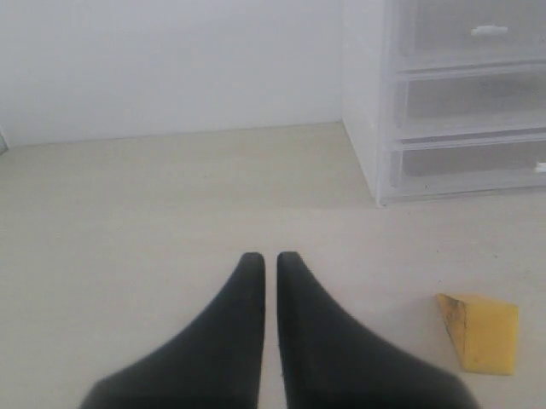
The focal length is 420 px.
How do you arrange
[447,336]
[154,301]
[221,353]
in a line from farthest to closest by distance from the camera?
[154,301], [447,336], [221,353]

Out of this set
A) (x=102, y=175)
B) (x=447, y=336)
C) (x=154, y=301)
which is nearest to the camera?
(x=447, y=336)

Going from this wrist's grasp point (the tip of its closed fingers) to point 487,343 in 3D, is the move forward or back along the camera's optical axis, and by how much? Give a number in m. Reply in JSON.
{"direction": "forward", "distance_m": 0.165}

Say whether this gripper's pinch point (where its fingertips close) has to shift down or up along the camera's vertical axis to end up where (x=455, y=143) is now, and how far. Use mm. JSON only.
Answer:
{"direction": "up", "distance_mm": 74}

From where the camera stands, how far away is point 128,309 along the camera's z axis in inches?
14.14

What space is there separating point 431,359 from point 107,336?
245mm

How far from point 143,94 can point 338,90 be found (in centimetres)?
29.1

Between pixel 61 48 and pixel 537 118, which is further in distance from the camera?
pixel 61 48

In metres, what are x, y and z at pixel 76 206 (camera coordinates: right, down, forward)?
(-0.234, 0.025, 0.507)

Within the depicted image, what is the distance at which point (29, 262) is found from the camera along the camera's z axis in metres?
0.423

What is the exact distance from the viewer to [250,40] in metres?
0.592

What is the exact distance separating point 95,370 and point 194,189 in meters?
0.247

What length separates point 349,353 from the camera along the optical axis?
0.066m

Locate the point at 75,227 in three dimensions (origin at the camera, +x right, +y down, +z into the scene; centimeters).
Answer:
(-21.7, 4.7, 46.9)

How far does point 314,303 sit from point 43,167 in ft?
2.027

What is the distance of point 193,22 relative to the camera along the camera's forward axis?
579 mm

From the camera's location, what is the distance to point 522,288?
0.346 m

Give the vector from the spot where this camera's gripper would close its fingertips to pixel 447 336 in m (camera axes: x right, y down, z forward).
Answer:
(0.128, 0.079, 0.193)

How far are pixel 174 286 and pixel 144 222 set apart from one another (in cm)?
11.5

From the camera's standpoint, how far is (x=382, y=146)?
16.86 inches

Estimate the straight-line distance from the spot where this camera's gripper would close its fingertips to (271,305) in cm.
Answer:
0.4

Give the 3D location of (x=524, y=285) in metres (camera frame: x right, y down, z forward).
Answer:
(0.208, 0.082, 0.350)

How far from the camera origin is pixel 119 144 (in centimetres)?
65.1

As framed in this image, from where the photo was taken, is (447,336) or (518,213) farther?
(518,213)

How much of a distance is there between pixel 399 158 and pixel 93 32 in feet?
1.461

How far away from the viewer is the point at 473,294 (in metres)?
0.345

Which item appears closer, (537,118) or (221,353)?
(221,353)
